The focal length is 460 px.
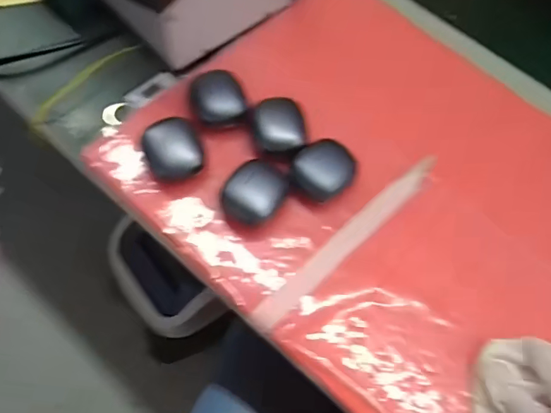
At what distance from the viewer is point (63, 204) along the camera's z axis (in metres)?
0.810

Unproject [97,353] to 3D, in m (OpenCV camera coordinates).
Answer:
(-0.386, 0.322, 1.024)

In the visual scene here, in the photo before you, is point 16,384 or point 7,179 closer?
point 7,179

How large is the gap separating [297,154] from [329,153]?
27 mm

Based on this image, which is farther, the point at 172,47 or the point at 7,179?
the point at 7,179

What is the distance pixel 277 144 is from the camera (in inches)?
15.31

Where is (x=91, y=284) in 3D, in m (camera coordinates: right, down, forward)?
(-0.394, 0.168, 1.012)

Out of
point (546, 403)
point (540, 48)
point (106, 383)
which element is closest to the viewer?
point (546, 403)

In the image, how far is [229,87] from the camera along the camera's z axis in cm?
41.1

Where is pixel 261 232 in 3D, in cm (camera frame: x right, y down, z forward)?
(-1.1, 2.2, 38.0)

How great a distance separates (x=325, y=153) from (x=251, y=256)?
0.347 ft

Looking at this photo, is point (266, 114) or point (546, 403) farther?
point (266, 114)

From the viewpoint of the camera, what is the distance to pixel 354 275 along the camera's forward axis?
367 millimetres

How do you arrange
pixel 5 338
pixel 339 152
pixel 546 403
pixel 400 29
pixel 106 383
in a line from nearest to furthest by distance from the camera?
pixel 546 403, pixel 339 152, pixel 400 29, pixel 5 338, pixel 106 383

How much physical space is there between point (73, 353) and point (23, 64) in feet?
2.389

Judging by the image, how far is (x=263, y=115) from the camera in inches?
15.65

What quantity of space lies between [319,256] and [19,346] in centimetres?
82.2

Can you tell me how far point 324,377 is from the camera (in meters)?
0.337

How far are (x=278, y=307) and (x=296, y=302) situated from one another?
0.56 inches

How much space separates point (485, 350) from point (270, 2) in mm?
382

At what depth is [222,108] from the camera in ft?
1.338

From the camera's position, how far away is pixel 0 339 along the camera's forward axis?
0.920 metres

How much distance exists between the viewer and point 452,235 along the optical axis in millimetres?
393
